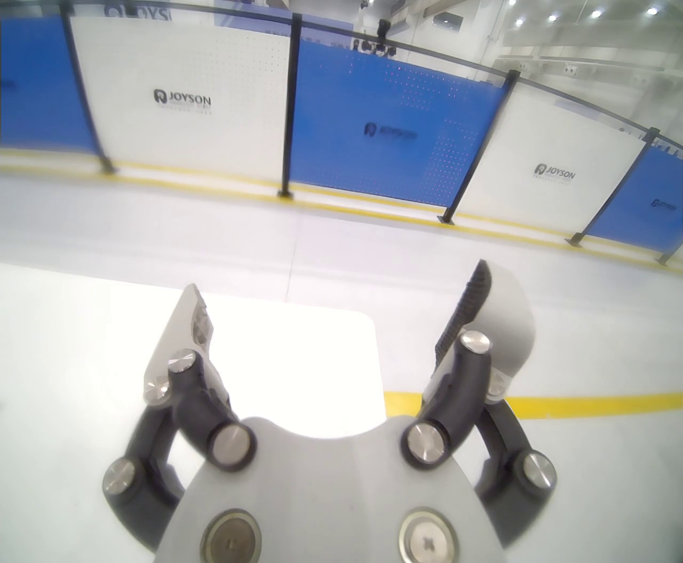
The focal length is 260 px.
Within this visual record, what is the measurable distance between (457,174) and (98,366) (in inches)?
90.84

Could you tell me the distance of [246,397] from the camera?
0.348 meters

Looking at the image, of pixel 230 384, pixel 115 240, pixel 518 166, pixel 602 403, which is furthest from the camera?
pixel 518 166

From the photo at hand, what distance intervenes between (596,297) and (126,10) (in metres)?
3.600

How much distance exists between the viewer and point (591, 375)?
4.009 feet

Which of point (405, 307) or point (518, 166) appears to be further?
point (518, 166)

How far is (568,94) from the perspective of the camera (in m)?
1.645

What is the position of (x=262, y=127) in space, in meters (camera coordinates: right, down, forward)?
(-0.516, -1.018, 1.801)

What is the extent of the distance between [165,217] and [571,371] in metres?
2.468

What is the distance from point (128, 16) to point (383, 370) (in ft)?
7.960

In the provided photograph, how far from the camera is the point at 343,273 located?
58.71 inches

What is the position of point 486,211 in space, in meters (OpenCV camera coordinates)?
(1.348, -0.527, 2.233)

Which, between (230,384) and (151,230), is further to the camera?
(151,230)

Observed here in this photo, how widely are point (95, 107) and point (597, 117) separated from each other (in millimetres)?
3652

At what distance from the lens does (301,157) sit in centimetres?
192.9

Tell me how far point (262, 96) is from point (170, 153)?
2.798 feet

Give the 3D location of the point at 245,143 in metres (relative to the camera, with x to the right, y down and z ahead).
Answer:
(-0.660, -0.940, 1.867)

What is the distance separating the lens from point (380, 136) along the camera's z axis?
1.840m

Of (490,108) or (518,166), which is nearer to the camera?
(490,108)

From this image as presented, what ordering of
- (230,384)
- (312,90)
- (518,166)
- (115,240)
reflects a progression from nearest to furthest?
(230,384) → (115,240) → (312,90) → (518,166)

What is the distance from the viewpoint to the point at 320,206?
6.551 feet

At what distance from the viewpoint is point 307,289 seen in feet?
4.435

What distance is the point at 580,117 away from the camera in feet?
5.644
